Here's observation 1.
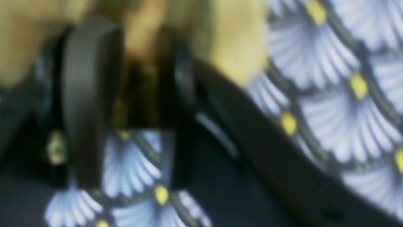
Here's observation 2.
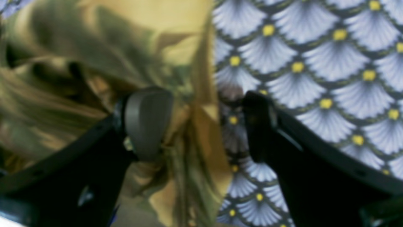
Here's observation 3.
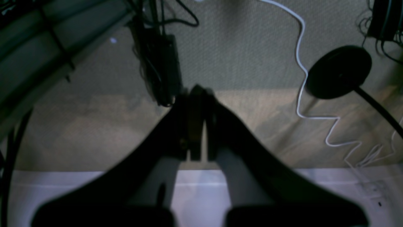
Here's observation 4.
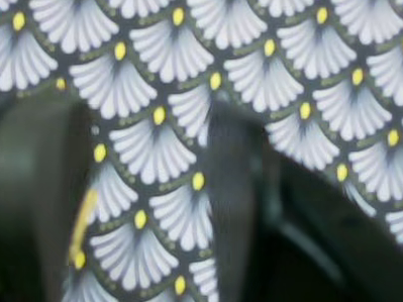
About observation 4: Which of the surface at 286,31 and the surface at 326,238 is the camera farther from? The surface at 286,31.
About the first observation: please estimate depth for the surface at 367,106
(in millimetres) Roughly 148 mm.
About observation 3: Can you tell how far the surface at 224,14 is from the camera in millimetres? Roughly 282 mm.
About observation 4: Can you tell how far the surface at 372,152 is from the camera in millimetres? Roughly 230 mm.
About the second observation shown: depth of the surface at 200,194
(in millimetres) Roughly 130 mm.
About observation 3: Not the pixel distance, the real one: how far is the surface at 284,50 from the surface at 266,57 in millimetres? Roughly 35 mm.
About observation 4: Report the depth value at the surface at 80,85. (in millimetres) Roughly 201 mm.
